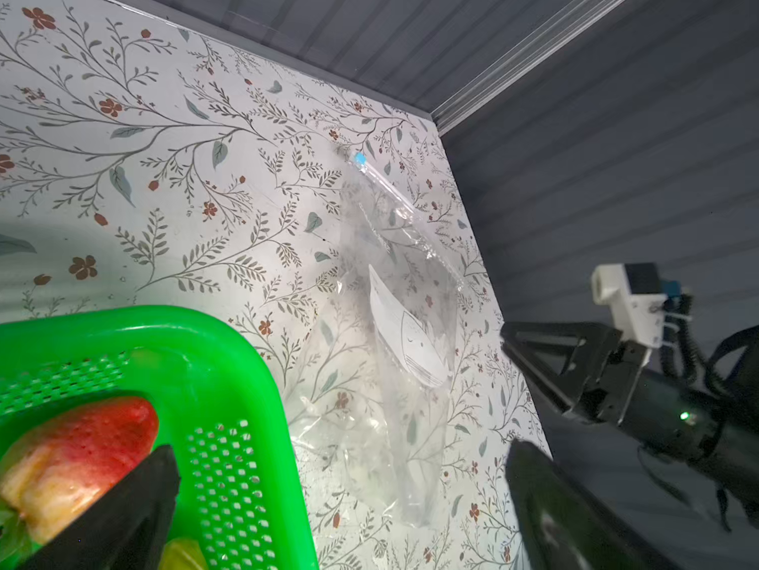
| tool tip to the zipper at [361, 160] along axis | 15.8 inches. |
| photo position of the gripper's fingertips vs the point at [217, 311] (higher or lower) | Lower. |
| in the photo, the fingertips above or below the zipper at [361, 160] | Below. |
